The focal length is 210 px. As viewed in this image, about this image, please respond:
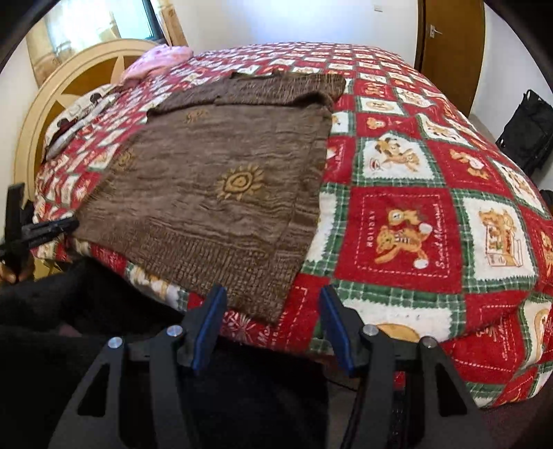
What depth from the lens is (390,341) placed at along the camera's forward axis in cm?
6.5

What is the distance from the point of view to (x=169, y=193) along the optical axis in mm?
236

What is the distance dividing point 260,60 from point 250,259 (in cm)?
78.6

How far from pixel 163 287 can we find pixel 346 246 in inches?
6.01

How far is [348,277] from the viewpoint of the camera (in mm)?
133

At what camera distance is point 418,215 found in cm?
14.0

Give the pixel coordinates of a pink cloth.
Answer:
(159, 59)

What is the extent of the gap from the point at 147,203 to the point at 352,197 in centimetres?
23.4

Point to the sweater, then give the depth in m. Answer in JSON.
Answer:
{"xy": [214, 193], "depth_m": 0.216}

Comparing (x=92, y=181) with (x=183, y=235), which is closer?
(x=183, y=235)

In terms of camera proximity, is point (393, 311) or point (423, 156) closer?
point (393, 311)

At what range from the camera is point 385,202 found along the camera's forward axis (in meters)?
0.156

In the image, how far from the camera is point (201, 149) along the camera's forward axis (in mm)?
279

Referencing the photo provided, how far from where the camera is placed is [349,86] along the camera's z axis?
1.200 ft

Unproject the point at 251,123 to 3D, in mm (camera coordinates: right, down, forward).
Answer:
(-29, -174, 292)

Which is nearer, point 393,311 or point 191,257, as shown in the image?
point 393,311

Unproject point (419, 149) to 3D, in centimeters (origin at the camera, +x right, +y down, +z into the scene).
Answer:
(16.7, -9.7, 17.9)

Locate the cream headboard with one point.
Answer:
[69, 90]

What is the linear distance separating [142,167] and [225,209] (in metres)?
0.209

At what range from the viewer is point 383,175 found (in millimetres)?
173
